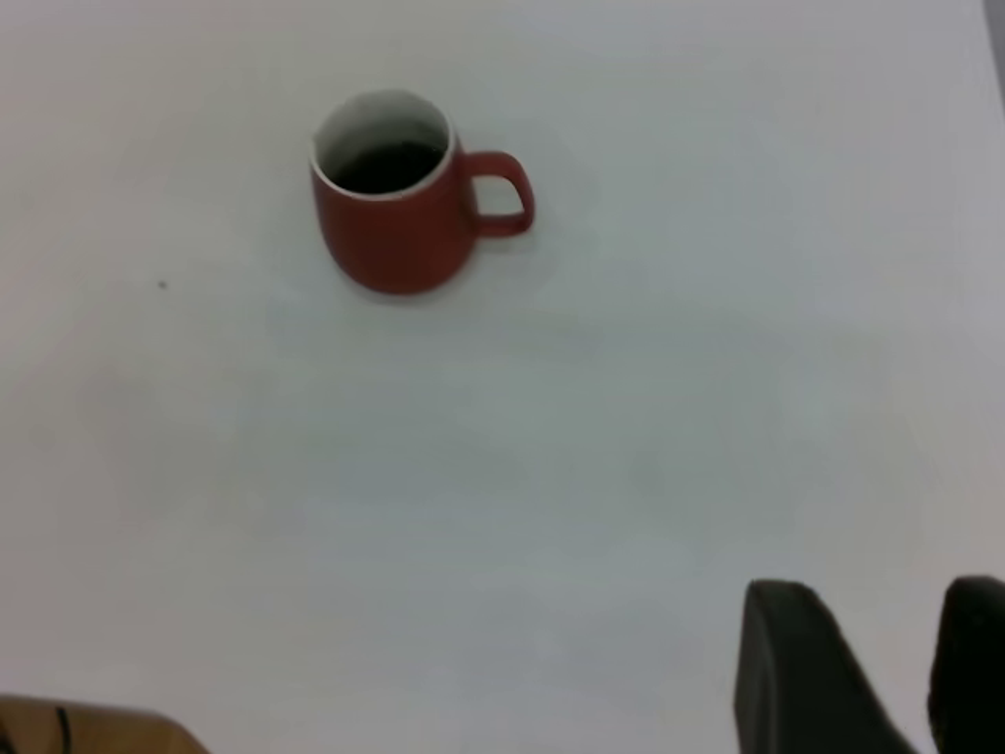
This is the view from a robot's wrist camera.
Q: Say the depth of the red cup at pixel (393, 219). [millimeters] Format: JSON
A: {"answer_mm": 506}
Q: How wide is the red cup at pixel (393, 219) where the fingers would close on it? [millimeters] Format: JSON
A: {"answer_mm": 93}
